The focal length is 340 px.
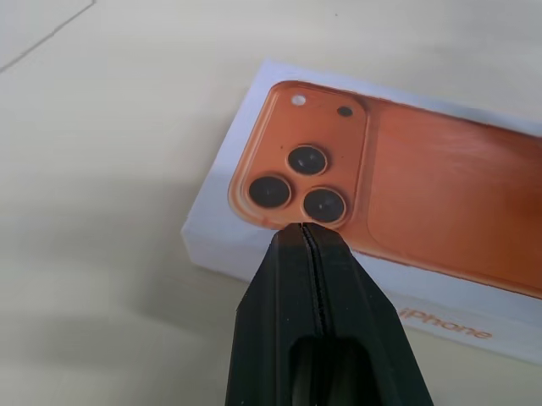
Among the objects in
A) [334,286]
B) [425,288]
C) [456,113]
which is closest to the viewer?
[334,286]

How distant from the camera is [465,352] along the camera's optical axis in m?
0.111

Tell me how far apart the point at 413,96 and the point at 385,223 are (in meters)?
0.068

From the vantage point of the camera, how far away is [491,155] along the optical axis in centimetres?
12.7

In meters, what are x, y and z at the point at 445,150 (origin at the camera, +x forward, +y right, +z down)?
(0.128, 0.067, -0.021)

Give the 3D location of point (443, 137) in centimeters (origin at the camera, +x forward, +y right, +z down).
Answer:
(13.1, 6.8, -2.7)

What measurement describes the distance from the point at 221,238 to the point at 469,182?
0.090 m

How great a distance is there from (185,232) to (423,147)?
0.308 feet

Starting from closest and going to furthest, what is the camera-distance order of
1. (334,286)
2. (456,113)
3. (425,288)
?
(334,286), (425,288), (456,113)

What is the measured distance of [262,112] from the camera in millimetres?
133

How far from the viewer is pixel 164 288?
121 millimetres

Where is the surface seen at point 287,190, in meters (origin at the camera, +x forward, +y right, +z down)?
(0.116, 0.006, -0.005)

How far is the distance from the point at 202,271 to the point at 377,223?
2.55 inches

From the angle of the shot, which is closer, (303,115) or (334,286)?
(334,286)

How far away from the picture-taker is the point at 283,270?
6.9cm

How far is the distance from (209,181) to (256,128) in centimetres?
3.0

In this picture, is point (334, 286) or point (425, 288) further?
point (425, 288)

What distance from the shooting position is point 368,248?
4.10 inches

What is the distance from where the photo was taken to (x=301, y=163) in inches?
4.81

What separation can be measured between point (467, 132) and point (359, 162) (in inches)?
1.93

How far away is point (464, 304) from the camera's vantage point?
99mm

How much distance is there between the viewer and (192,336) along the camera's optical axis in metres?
0.112
